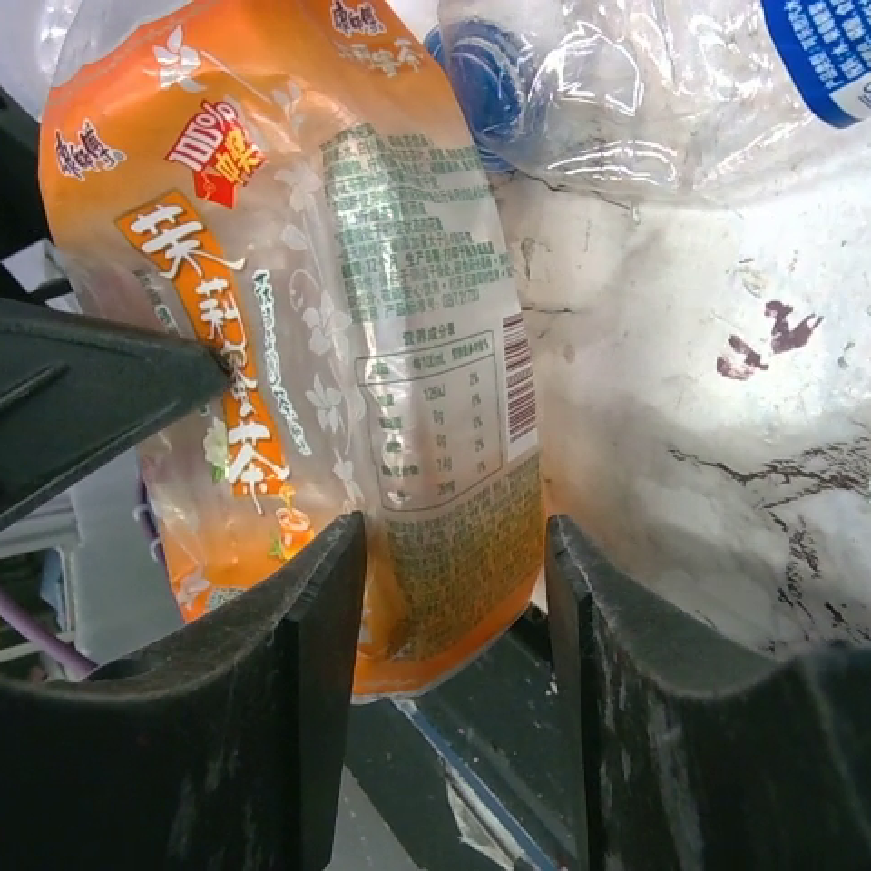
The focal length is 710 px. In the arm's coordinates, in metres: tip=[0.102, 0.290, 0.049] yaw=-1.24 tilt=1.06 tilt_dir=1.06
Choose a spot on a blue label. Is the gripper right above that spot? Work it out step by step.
Blue label: pixel (861, 58)
Where the gripper would land: (511, 521)
Offset right in the image: about 0.071 m
Offset up in the image: about 0.077 m
Image right, in the arm's axes = (cos(yaw), sin(yaw)) = (cos(-1.24), sin(-1.24)) = (0.325, -0.946)
Image up, in the arm's axes = (-sin(yaw), cos(yaw)) = (0.946, 0.325)
Move = offset right * image right + offset up * image up = 0.071 * (0.325, -0.946) + 0.077 * (0.946, 0.325) = (0.096, -0.042) m
Target = tip + move = (0.102, 0.290) + (0.096, -0.042) = (0.198, 0.248) m
Distance to move = sqrt(0.096^2 + (-0.042)^2) = 0.105 m
Lined up (within 0.02 m)? 0.105 >= 0.02, so no
